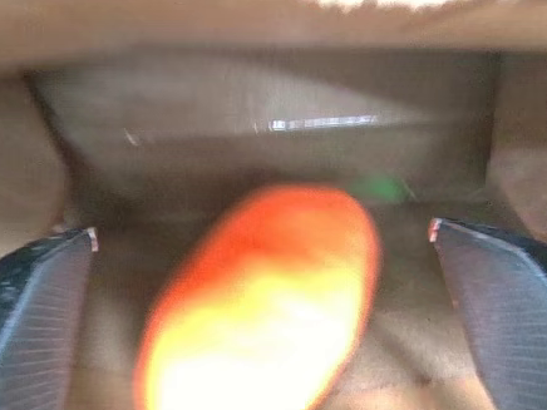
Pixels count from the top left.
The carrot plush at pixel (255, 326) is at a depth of 12cm.
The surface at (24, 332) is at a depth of 7cm.
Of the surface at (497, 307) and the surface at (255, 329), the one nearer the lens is the surface at (497, 307).
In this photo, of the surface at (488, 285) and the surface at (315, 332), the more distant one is the surface at (315, 332).
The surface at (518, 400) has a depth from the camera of 8cm.
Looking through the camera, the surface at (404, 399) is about 14cm away.
